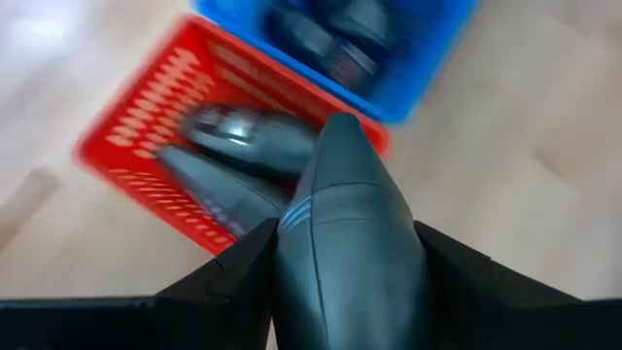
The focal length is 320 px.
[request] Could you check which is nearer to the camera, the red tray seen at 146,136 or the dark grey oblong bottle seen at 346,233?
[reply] The dark grey oblong bottle.
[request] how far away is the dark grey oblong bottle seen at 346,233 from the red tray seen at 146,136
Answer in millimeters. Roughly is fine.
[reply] 186 millimetres.
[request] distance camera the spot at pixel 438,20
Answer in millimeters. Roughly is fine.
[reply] 232 millimetres.
